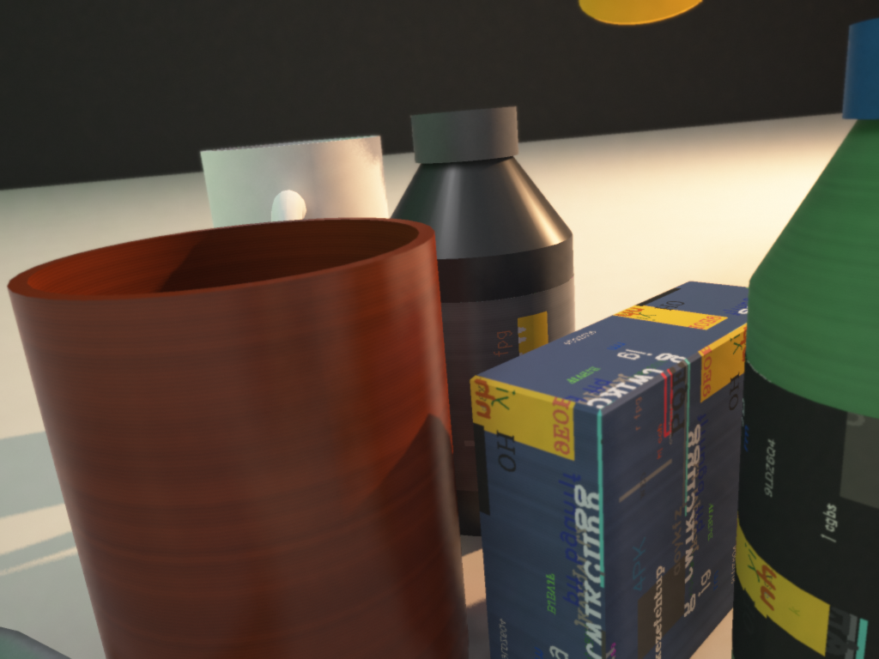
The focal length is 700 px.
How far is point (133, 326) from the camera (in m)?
0.100
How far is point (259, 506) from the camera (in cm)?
10.9
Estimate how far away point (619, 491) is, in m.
0.119
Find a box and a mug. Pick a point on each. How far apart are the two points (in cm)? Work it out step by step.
Box: pixel (615, 481), depth ≈ 11.8 cm
Mug: pixel (255, 439), depth ≈ 10.6 cm
Offset in the image plane ≈ 5.8 cm
Depth offset = 11.8 − 10.6 = 1.2 cm
Distance = √(offset in the image plane² + depth offset²) = √(5.8² + 1.2²) = 5.9 cm
